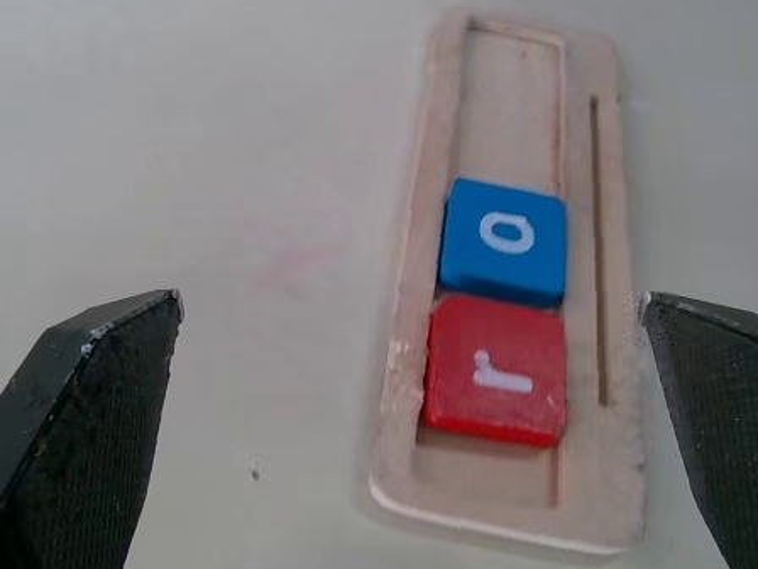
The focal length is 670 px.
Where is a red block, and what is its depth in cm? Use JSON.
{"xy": [496, 356], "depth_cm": 15.4}
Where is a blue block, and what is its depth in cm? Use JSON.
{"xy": [505, 234], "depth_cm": 17.2}
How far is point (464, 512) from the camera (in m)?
0.142
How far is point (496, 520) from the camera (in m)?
0.142
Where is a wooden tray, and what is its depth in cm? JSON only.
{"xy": [518, 112], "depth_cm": 20.7}
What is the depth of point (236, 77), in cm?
20.6
